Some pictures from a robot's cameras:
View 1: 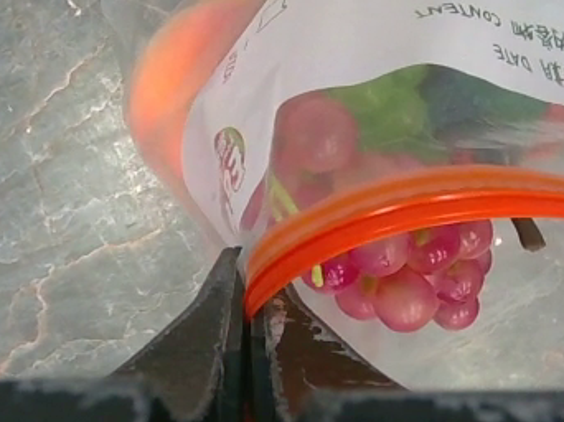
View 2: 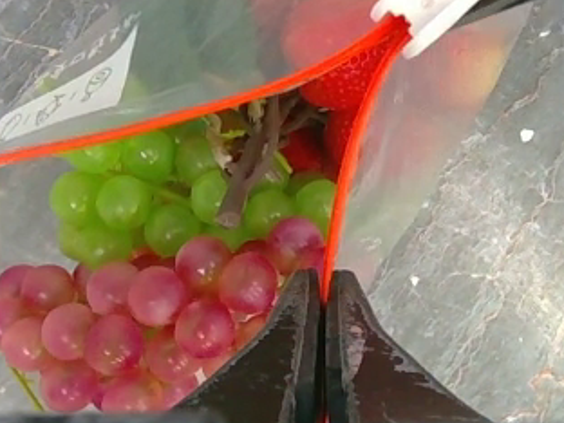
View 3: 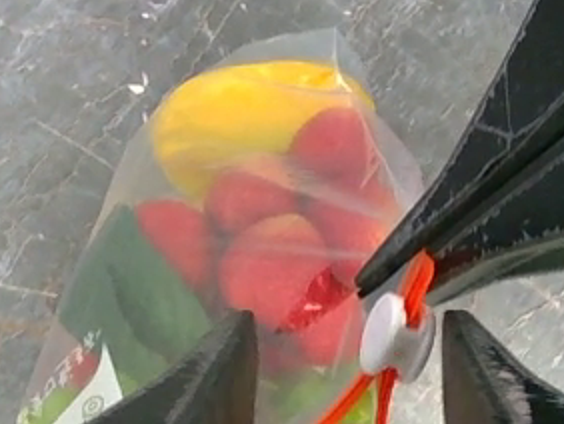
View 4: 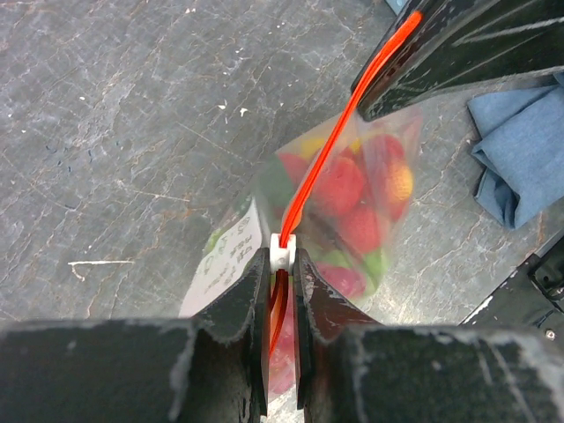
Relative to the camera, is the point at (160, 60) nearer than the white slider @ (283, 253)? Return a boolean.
False
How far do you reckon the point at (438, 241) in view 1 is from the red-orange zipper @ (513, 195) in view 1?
About 8.3 centimetres.
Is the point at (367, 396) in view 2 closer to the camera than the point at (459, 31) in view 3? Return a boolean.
True
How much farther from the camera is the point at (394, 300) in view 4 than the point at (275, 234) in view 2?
16.3 centimetres.
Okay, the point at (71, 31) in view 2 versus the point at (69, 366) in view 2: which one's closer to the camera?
The point at (69, 366) in view 2.
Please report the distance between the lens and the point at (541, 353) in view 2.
About 37.3 centimetres.
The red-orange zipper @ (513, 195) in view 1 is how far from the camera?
About 10.2 centimetres.
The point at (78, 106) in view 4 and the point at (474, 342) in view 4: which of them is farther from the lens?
The point at (78, 106) in view 4.
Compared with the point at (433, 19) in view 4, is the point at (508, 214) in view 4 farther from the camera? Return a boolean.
True
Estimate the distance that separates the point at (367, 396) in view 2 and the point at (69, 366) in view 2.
About 16.4 centimetres.
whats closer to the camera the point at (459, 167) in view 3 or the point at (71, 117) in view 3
The point at (459, 167) in view 3.
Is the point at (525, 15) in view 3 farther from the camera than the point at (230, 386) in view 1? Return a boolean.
True
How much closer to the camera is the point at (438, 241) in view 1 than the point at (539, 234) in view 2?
18.6 centimetres.
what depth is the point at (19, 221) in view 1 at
About 35.6 centimetres.
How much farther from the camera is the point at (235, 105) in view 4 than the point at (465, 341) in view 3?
28.0 centimetres.
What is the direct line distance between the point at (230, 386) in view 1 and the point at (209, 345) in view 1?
About 1.6 centimetres.
